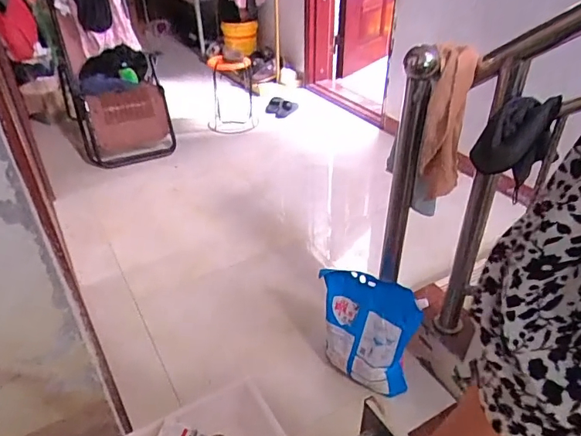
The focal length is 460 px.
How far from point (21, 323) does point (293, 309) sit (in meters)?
1.190

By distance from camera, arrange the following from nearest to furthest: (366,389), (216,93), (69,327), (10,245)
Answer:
(10,245) < (69,327) < (366,389) < (216,93)

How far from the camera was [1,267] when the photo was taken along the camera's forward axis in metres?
0.457

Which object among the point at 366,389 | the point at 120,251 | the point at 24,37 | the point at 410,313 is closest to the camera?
the point at 410,313

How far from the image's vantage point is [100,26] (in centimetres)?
235.8

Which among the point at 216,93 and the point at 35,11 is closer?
the point at 35,11

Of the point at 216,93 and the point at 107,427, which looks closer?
the point at 107,427

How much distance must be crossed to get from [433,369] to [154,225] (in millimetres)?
1357

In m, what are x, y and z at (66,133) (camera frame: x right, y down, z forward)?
(-1.232, -0.464, 2.546)

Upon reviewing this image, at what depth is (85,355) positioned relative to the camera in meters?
0.562

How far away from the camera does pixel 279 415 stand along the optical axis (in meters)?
1.409

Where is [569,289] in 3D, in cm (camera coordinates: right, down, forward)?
(14.5, 3.7, 24.1)

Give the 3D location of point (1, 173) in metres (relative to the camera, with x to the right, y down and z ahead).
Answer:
(-0.257, -0.040, 0.413)

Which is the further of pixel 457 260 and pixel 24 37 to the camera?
pixel 24 37

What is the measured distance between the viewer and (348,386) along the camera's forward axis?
145.6 cm

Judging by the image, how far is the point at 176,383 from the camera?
1442 mm

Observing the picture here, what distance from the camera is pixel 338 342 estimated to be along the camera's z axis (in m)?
1.416

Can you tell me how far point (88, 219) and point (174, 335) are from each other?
81.0 centimetres

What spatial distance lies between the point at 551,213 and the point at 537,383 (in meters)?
0.089

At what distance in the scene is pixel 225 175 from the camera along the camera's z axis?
8.065ft

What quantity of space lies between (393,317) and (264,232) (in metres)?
0.962

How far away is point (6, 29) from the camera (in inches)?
82.27

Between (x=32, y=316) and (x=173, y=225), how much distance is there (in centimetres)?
165.3
